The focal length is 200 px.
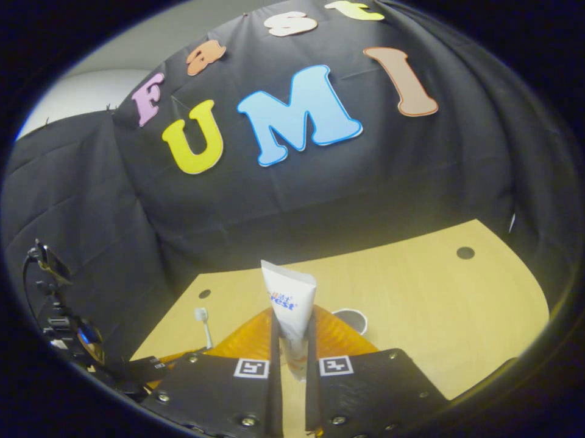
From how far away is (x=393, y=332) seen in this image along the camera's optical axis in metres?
0.282

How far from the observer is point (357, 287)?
446mm

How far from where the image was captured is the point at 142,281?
2.373 feet

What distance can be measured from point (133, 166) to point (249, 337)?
1.222 metres

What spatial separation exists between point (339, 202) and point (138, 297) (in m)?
1.037

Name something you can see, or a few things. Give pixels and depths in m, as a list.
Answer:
- desktop (425, 304): 0.306 m
- toothbrush (203, 325): 0.463 m
- toothpaste tube (289, 302): 0.109 m

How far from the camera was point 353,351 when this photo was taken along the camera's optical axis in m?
0.070

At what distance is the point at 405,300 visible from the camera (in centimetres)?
34.3

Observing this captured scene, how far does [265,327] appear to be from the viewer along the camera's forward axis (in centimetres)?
10.3

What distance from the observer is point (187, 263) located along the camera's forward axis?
92.6cm

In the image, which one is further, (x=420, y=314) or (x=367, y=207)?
(x=367, y=207)

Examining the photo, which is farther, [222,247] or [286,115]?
[222,247]

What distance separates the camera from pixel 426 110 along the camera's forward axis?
1.362 feet

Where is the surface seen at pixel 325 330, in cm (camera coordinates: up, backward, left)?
(-7.5, -9.6, -2.0)

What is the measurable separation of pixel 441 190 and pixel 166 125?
117.1 cm

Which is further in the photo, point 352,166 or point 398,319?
point 352,166

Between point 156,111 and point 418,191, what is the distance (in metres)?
1.214

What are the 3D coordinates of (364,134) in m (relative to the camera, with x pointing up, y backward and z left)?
(0.295, -0.518, -0.219)
